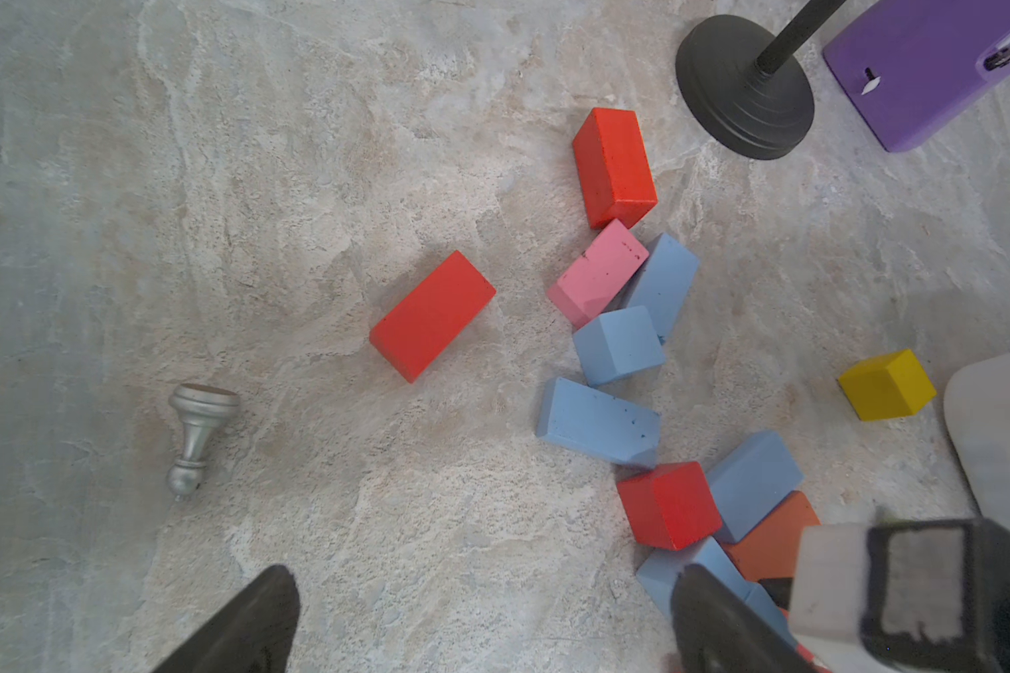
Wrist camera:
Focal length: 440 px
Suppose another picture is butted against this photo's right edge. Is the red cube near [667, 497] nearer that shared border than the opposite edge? yes
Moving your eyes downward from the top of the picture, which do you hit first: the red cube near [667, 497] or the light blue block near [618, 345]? the light blue block
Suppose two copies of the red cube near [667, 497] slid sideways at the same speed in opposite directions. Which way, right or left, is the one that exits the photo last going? left
